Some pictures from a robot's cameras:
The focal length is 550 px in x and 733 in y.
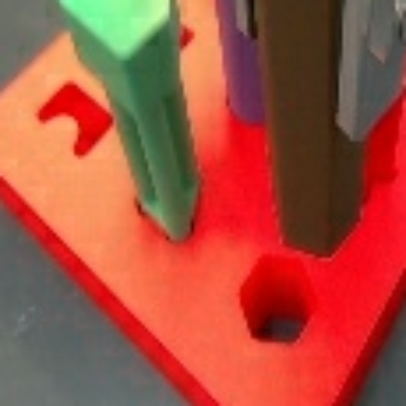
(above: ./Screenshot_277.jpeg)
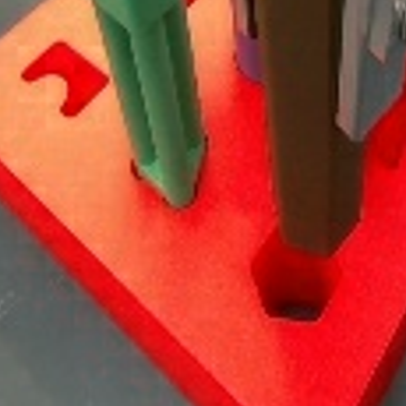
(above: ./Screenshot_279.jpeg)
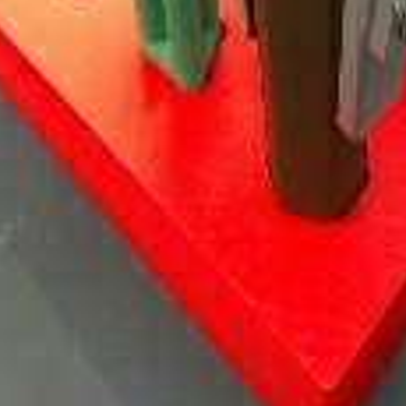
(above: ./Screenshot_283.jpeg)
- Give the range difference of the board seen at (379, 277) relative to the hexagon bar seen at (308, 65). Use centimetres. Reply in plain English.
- 3.1 centimetres behind.
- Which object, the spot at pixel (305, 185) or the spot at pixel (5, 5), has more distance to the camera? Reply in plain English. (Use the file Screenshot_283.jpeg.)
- Looks like the spot at pixel (5, 5).
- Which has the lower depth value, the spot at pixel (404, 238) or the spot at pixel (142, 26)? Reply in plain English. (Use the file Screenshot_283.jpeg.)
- Going with the spot at pixel (404, 238).
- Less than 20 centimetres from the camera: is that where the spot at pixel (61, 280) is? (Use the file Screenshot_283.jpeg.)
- No
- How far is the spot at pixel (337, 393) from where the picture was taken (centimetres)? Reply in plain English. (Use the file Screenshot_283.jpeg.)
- Its depth is about 15.5 centimetres.
